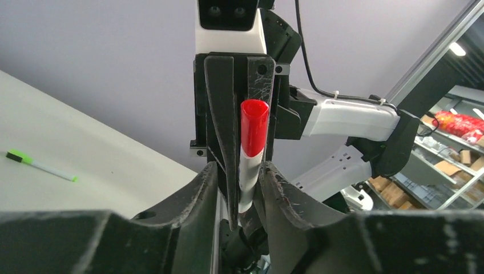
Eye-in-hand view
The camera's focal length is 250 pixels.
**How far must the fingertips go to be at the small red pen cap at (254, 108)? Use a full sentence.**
The small red pen cap at (254, 108) sits 56 millimeters from the gripper's fingertips.

